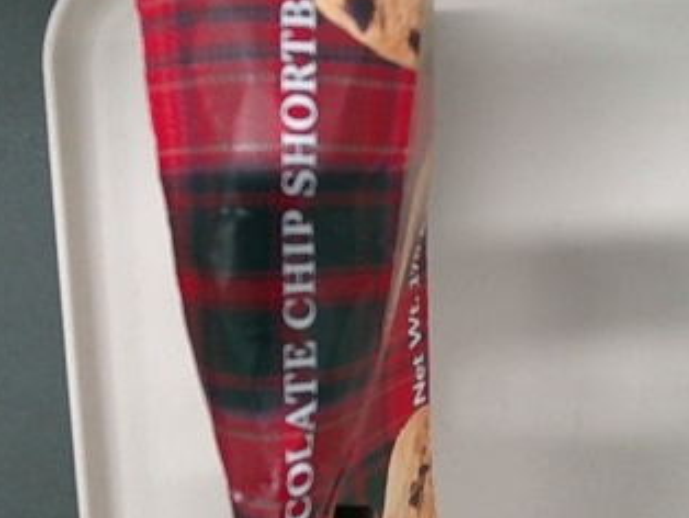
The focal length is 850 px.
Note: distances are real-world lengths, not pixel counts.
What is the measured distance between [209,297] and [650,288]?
0.592 feet

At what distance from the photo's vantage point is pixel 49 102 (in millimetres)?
260

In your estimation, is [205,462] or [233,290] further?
[205,462]

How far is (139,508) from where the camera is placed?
0.27m

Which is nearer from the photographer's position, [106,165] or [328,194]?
[328,194]

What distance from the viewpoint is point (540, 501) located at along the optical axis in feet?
0.84

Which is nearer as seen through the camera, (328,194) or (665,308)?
(328,194)

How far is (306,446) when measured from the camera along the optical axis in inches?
4.17

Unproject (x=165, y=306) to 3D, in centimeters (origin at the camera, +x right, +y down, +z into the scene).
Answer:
(-5.5, 1.5, 26.4)

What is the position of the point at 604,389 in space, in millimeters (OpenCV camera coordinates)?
(78, 39, 251)

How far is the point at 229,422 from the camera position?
10.6 cm

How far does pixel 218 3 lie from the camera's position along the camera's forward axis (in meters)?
0.10

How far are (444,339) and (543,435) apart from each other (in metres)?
0.04

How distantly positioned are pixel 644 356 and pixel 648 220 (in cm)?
4.0

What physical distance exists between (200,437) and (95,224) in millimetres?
73

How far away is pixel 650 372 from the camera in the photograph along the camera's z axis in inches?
9.82

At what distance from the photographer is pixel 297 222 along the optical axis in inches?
3.84

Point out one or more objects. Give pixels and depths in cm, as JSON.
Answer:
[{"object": "box", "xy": [297, 170], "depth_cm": 9.6}]
